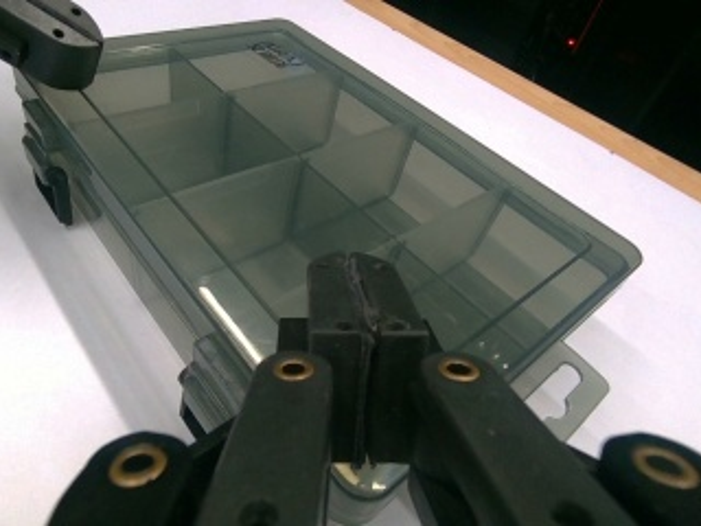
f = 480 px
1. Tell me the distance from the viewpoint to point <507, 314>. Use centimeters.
13.1 cm
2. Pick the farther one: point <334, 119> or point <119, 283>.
point <334, 119>
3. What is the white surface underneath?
The white surface is under the translucent compartment case.
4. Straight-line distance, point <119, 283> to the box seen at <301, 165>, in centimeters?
7.7 cm
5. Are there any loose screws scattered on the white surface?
No, none visible.
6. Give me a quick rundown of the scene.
A translucent grey-green plastic case with divided compartments sits on a white surface. Black gripper fingers with brass-coloured rings reach in from the bottom of the view. A wood-coloured edge runs along the upper right, with a dark area and a small red light beyond it.
